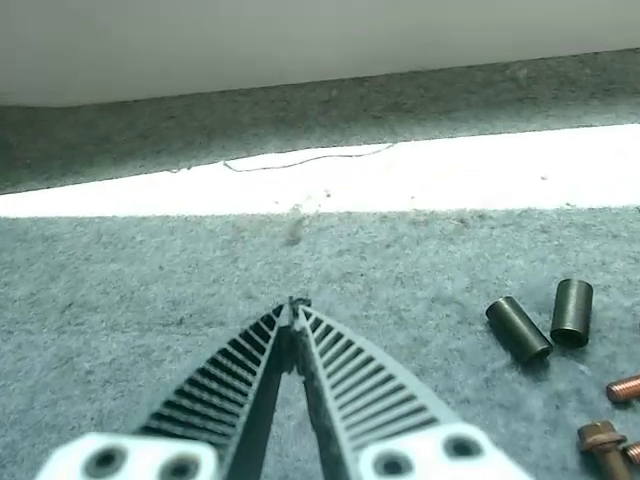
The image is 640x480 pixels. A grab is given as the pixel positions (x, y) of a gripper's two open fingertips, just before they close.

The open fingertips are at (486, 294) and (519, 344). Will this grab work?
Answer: No

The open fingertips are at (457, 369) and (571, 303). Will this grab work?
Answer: No

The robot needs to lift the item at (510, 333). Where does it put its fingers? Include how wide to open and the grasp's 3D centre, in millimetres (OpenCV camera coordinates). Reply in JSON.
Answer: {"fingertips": [[492, 396], [536, 283]], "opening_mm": 77, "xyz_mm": [107, 53, 245]}

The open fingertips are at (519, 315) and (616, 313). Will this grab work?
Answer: No

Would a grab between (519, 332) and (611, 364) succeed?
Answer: No

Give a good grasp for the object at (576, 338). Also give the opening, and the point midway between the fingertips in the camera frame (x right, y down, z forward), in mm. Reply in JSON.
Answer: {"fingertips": [[546, 269], [597, 372]], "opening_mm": 66, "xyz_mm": [137, 43, 248]}

